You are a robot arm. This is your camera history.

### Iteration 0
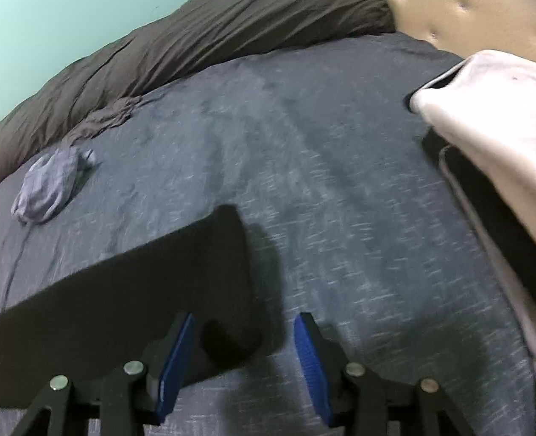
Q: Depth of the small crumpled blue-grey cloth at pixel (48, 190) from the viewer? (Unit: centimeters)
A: ~28.9 cm

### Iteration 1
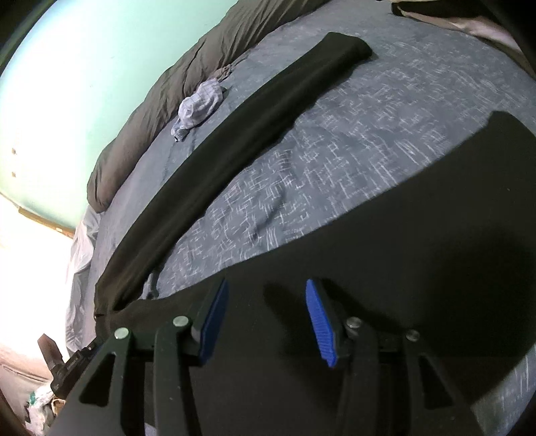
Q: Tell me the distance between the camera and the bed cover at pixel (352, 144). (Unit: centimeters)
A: ~15.7 cm
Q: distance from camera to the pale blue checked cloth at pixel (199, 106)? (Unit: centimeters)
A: ~40.3 cm
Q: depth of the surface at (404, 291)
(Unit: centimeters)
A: ~8.9 cm

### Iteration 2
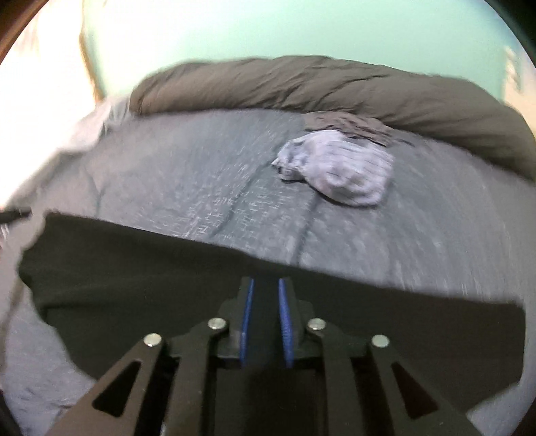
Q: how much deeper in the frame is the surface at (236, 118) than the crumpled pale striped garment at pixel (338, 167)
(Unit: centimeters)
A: ~32.0 cm
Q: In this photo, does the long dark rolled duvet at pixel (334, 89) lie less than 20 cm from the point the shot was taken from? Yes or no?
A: No
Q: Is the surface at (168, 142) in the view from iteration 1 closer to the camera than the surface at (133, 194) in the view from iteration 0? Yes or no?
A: No

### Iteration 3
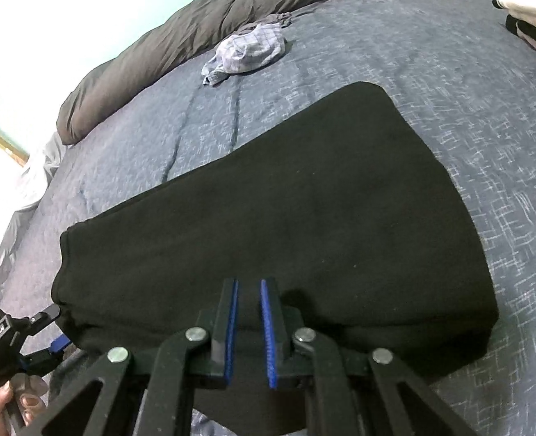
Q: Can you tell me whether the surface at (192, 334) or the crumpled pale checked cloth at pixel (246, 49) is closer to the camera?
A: The surface at (192, 334)
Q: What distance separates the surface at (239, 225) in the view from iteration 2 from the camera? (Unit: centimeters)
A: ~28.0 cm
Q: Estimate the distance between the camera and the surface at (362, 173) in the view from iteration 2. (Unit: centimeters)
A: ~26.8 cm
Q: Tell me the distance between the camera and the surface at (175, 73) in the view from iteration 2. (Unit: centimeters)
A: ~74.0 cm
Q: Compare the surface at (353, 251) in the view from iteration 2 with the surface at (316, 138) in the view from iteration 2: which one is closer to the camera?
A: The surface at (353, 251) in the view from iteration 2
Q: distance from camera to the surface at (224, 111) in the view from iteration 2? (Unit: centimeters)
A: ~66.1 cm
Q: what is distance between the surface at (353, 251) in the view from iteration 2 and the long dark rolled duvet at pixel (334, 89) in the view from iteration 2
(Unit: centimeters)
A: ~52.2 cm
